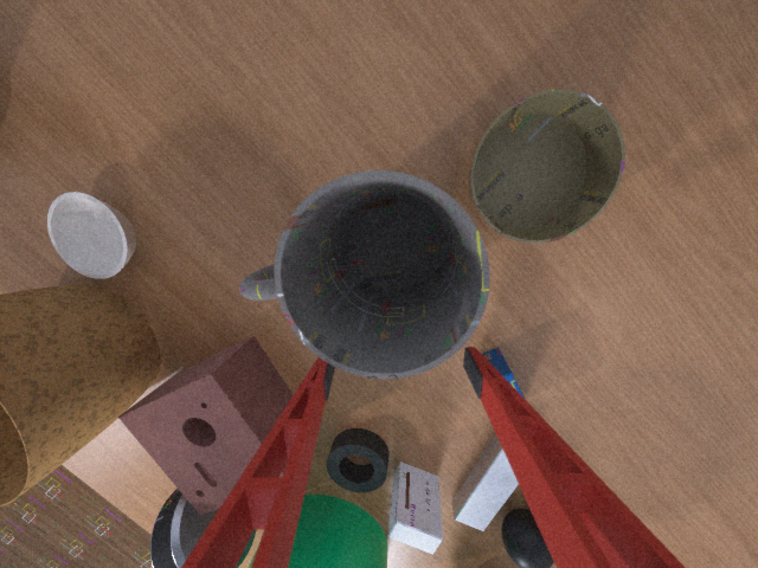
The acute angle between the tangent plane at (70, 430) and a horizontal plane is 89 degrees.
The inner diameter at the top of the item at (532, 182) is 8 centimetres.
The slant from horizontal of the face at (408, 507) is 90 degrees.
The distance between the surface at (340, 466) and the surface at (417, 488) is 7 centimetres.
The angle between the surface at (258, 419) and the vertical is 0 degrees.
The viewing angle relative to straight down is 18 degrees.
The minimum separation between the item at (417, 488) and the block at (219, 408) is 8 centimetres.
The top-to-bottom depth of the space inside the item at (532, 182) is 3 centimetres.
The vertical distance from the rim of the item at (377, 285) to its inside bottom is 10 centimetres.
